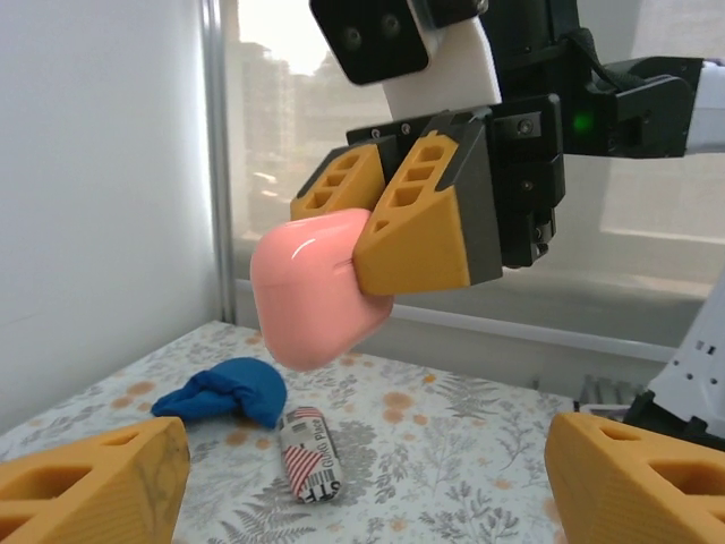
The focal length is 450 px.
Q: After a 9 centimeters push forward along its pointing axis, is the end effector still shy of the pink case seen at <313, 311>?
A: No.
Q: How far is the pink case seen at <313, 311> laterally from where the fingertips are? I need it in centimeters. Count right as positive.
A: -1.5
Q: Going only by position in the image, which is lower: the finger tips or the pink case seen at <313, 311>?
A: The finger tips.
